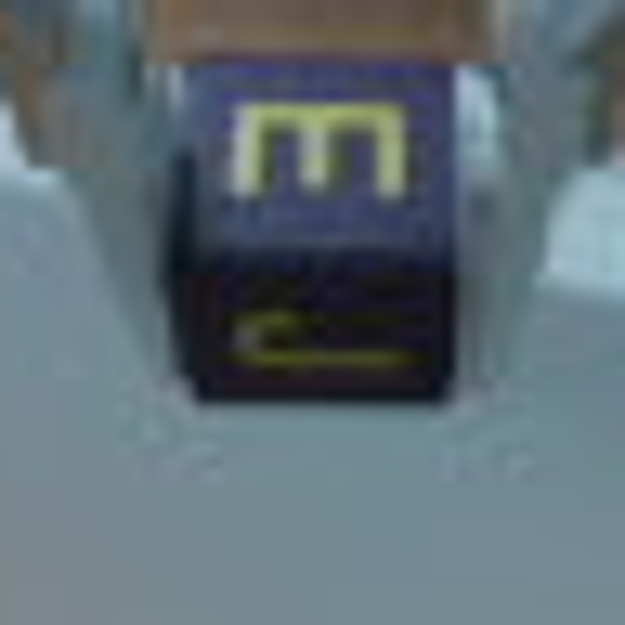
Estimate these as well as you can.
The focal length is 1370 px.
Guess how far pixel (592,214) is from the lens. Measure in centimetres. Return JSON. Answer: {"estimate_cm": 31}
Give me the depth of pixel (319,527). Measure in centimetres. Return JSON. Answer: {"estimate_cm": 34}
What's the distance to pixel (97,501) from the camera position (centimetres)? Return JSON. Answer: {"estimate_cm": 36}
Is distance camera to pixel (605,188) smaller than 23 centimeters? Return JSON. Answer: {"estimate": false}
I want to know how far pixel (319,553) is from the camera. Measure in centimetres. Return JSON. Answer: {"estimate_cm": 35}
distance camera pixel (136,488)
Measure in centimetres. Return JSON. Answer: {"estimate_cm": 35}
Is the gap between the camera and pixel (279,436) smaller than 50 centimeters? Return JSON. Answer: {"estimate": true}
